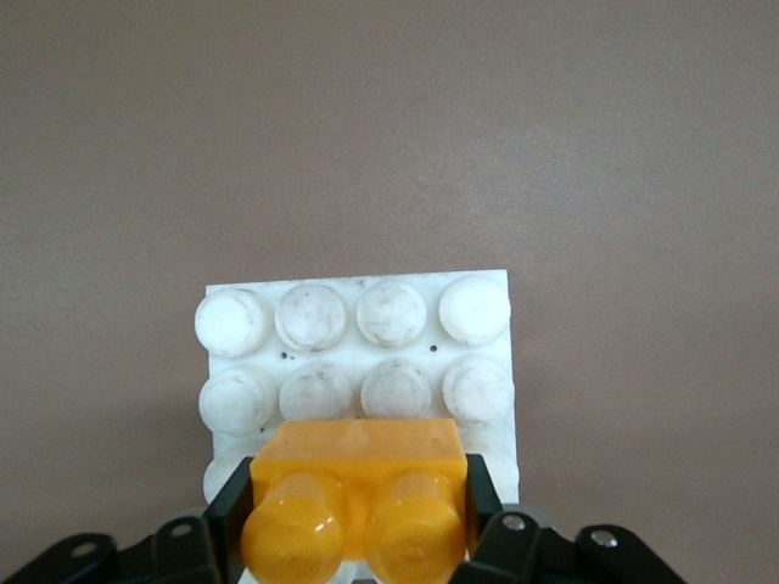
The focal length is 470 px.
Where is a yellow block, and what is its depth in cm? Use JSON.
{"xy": [349, 489], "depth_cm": 13.3}
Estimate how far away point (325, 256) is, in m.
0.207
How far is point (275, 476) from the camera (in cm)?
13.5
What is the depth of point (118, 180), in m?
0.209
